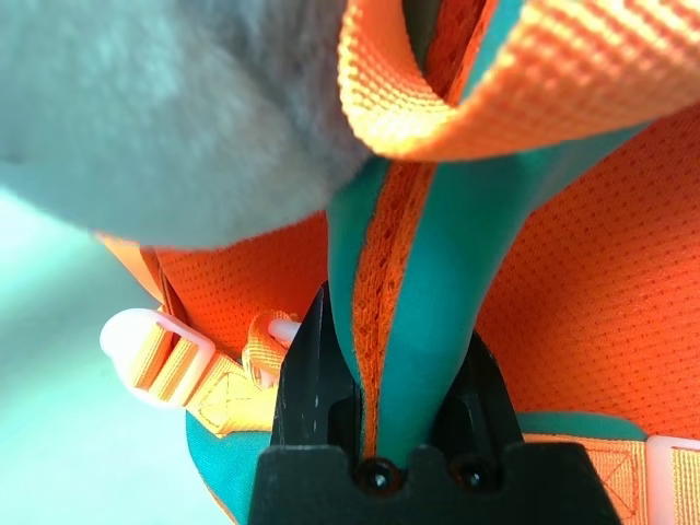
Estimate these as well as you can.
- Tell me the distance between the camera and the orange strap located at (492, 89). (in meters) Round it.
- Roughly 0.04 m.
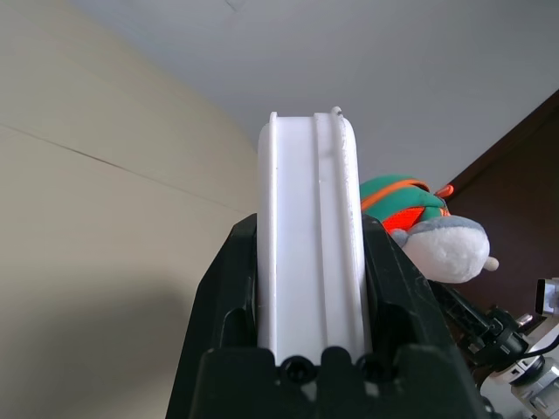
- Tell me the distance between the camera and the case located at (310, 235). (in meters) Round it.
- Roughly 0.09 m.
